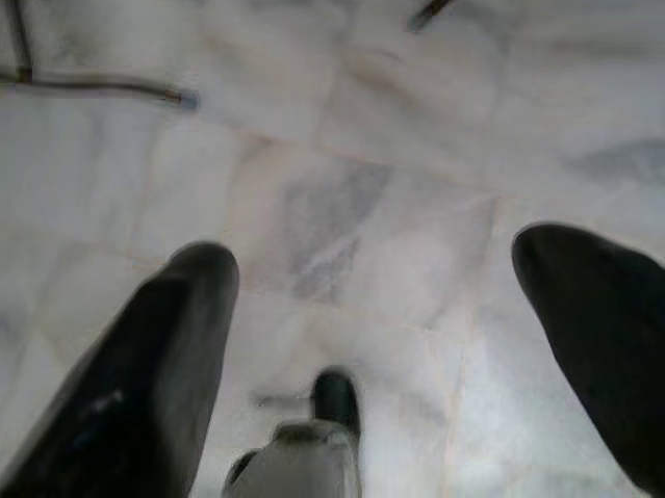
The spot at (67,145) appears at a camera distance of 805 millimetres.
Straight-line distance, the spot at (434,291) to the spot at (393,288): 64 millimetres.
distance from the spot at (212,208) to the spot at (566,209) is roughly 586 millimetres
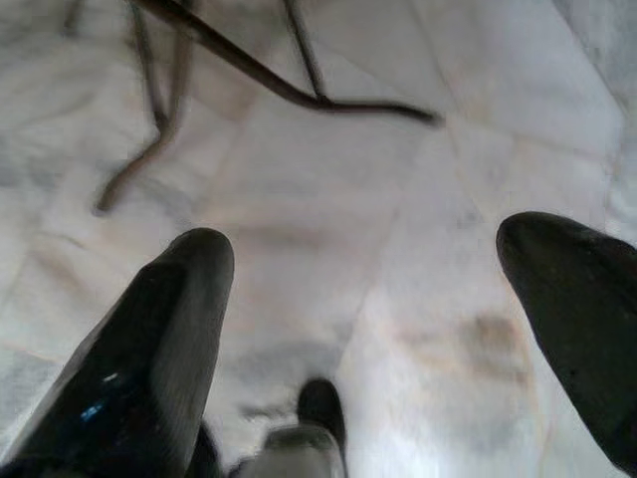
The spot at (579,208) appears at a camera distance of 704 millimetres.
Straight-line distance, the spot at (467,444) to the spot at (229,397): 373 millimetres.
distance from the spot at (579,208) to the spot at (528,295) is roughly 742 millimetres
